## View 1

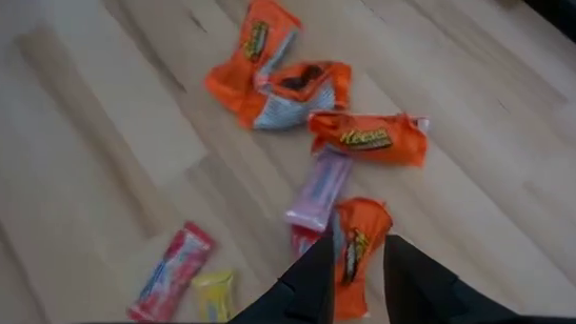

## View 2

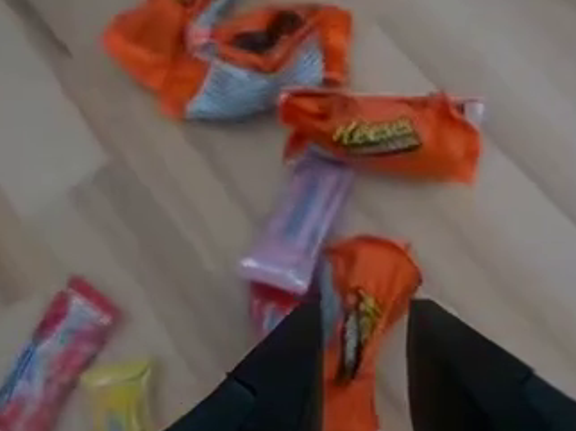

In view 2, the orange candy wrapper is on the right.
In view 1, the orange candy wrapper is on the right.
